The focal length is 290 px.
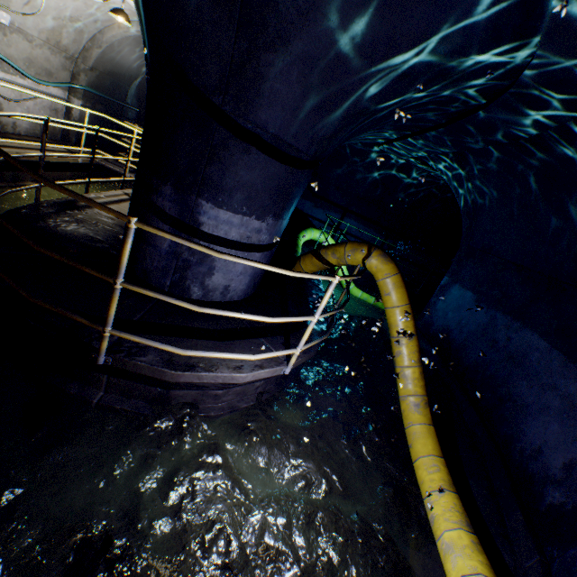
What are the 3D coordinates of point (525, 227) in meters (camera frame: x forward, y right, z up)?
(5.48, 4.50, 1.16)

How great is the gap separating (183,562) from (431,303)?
766 centimetres

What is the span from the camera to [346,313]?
324 inches

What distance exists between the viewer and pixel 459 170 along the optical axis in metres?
6.91

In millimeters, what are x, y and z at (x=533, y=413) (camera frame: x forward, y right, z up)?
(4086, 3467, -1768)

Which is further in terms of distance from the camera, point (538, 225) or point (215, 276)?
point (538, 225)

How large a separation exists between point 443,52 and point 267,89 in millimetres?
1740

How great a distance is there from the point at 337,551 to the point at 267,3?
4678 millimetres

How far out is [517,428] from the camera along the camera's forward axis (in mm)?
4215

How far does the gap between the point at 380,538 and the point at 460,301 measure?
5634 millimetres

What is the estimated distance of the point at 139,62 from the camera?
9.84 meters

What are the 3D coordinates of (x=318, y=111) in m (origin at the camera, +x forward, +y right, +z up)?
(3.10, 0.32, 1.91)

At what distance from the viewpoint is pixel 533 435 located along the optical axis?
12.8ft

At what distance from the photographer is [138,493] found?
95.7 inches

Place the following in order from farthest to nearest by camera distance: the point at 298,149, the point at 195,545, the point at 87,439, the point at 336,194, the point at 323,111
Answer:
the point at 336,194 > the point at 298,149 > the point at 323,111 > the point at 87,439 > the point at 195,545

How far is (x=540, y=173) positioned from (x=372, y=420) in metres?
4.77

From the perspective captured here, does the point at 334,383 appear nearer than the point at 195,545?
No

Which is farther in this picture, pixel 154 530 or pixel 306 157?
pixel 306 157

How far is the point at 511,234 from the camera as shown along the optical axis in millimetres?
5871

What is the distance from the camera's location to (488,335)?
5.76 metres

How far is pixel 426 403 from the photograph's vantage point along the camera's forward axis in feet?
13.8

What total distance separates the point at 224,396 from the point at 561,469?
3.92 metres

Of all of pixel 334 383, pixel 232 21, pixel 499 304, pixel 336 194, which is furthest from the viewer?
pixel 336 194
